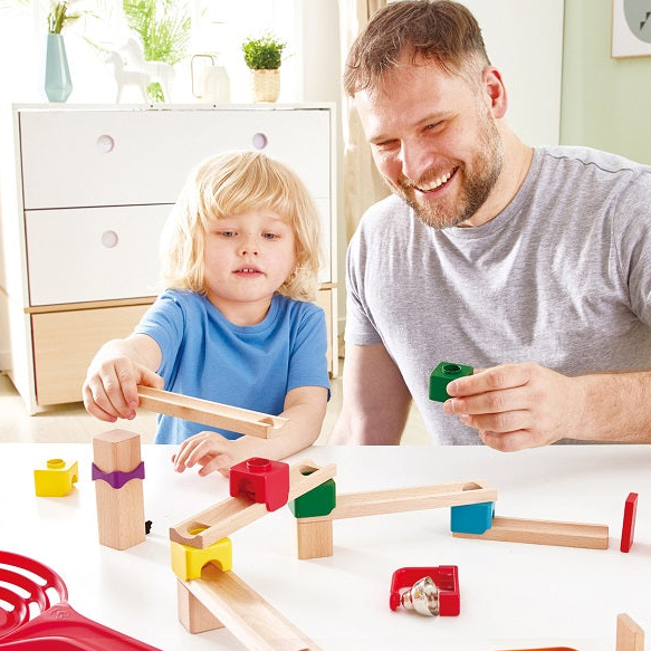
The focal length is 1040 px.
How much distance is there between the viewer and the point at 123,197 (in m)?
3.61

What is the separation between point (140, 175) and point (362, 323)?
84.5 inches

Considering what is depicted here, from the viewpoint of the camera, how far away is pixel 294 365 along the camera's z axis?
166 centimetres

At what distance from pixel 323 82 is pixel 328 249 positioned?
828 millimetres

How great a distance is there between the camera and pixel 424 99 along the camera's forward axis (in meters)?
1.41

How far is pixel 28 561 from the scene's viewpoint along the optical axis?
0.89 m

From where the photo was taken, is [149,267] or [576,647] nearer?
[576,647]

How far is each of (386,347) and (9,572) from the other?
0.87m

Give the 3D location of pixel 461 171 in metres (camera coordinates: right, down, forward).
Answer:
(0.19, -0.21, 1.45)

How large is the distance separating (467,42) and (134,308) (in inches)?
97.7

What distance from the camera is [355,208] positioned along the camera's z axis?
4301mm

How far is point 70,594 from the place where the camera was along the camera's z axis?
0.89 m

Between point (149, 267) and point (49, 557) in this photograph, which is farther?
point (149, 267)

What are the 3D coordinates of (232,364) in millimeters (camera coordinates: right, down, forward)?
(-145, 62, 1638)

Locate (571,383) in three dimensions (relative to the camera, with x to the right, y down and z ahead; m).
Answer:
(0.27, 0.06, 1.13)

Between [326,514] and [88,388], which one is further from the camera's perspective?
[88,388]

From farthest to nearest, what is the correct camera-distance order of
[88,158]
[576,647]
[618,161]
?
[88,158] > [618,161] > [576,647]

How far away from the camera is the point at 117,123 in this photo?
141 inches

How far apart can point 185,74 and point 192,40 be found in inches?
5.5

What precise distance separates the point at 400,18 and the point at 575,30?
335 centimetres

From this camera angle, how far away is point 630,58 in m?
4.15

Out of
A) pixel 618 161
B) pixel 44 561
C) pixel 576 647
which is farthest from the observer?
pixel 618 161

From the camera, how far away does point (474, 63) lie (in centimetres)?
145
